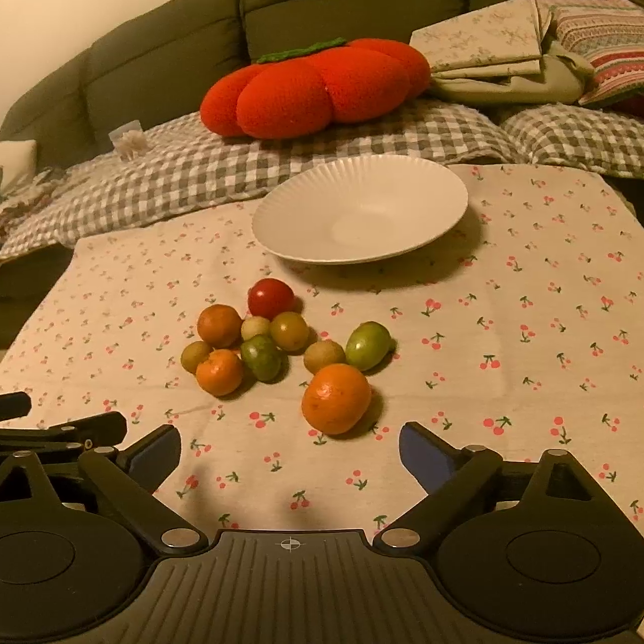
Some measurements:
- the red fruit at (270, 297) depth from viewpoint: 12 in
- distant one of the grey checked blanket at (191, 168), the large orange pumpkin cushion: the grey checked blanket
